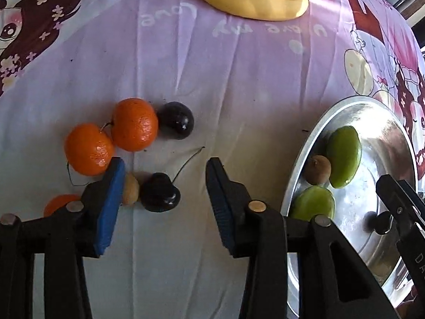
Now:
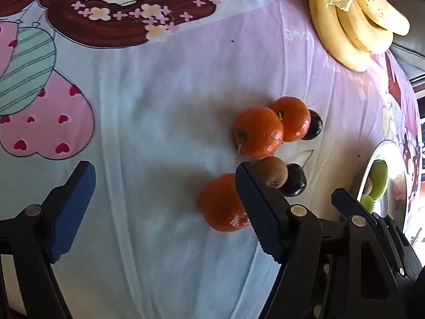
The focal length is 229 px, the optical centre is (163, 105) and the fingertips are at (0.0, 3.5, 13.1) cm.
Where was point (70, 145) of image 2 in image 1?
out of view
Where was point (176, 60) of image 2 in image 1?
[21, 101]
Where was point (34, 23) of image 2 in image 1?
out of view
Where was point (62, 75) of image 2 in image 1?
out of view
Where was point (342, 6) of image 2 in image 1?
out of view
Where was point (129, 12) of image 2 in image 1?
out of view
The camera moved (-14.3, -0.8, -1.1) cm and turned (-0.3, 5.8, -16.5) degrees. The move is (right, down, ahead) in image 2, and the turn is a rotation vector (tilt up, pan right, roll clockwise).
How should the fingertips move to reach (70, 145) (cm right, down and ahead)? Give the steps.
In image 1: out of view, so can't triangulate
Estimated depth ≈ 13.6 cm
Right of the camera ≈ -5.9 cm
Down from the camera ≈ 2.5 cm
From the fingertips = (right, down, depth) - fingertips = (-5.9, 2.5, 13.6) - (0.0, 3.5, 13.1) = (-5.9, -1.0, 0.5) cm
Between the fingers? no
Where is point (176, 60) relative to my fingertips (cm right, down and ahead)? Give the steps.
In image 1: (21, 101)
Lens distortion: too large to triangulate
Estimated depth ≈ 16.9 cm
Right of the camera = (x - centre x) × depth / focal length = (176 - 163) × 16.9 / 229 = 1.0 cm
Down from the camera = (y - centre y) × depth / focal length = (60 - 105) × 16.9 / 229 = -3.3 cm
From the fingertips = (right, down, depth) - fingertips = (1.0, -3.3, 16.9) - (0.0, 3.5, 13.1) = (1.0, -6.8, 3.8) cm
Between the fingers? no
